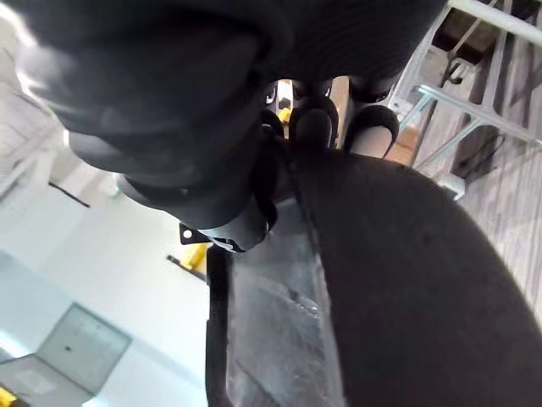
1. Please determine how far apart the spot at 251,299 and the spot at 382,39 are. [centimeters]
14.6
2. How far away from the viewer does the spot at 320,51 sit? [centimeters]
6.0
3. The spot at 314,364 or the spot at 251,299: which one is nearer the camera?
spot at 314,364
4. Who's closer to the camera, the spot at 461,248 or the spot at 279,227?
spot at 461,248
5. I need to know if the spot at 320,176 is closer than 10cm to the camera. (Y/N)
Y
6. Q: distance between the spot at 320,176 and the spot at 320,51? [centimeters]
3.1
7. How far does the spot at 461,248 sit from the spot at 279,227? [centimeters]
5.6
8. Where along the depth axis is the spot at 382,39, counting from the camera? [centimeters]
6.1
